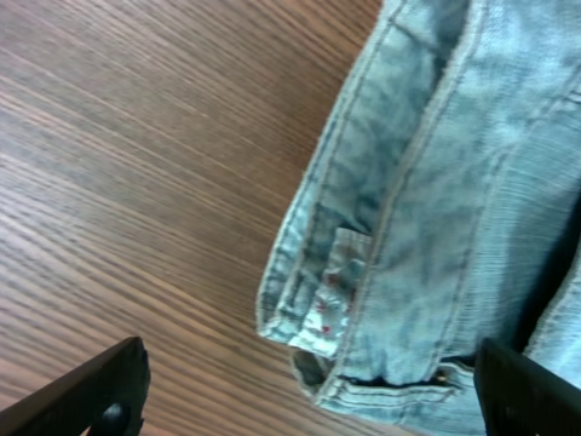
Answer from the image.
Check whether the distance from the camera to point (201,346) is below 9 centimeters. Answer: Nope
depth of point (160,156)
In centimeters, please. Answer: 16.4
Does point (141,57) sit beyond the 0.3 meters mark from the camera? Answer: Nope
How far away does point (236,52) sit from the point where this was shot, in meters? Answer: 0.152
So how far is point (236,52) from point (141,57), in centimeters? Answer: 3.5
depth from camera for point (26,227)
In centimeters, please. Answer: 16.9
